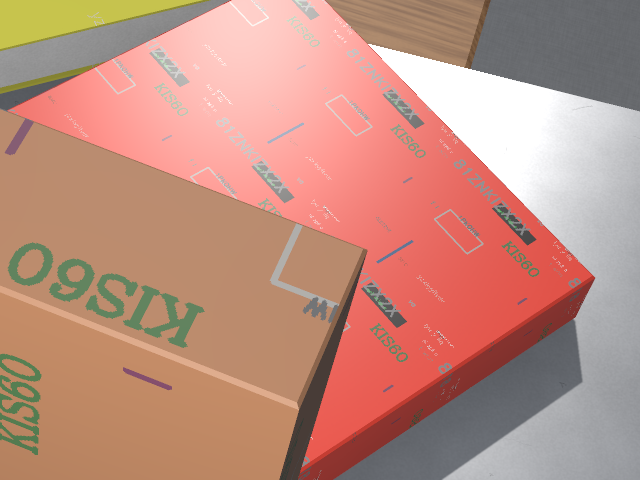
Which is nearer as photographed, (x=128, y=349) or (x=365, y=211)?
(x=128, y=349)

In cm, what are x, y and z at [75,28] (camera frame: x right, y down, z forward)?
(-7.4, -6.4, 53.6)

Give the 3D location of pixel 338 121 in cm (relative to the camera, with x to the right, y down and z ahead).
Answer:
(0.6, -3.5, 52.8)

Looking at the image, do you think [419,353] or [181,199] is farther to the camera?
[419,353]

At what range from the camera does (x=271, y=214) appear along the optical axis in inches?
12.85

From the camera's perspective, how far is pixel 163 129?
51.6cm

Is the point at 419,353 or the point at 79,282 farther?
the point at 419,353

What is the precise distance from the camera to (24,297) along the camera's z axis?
0.309m

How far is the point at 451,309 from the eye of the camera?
496 mm

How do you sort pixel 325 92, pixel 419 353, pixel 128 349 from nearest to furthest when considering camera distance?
pixel 128 349, pixel 419 353, pixel 325 92

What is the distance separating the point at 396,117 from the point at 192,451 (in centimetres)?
22.2

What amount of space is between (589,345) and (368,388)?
8.2 centimetres

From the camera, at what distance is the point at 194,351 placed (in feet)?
1.008

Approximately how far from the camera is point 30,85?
547 mm

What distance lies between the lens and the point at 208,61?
1.751ft

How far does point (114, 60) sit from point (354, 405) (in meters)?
0.133

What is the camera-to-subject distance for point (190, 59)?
20.99 inches

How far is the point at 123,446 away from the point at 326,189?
0.616 feet

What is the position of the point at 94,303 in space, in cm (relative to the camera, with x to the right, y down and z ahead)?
(-3.9, 1.1, 31.0)

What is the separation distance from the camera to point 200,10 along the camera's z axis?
0.556m

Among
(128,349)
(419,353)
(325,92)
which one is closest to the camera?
(128,349)

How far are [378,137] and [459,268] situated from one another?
0.050 meters

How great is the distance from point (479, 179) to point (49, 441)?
211 mm
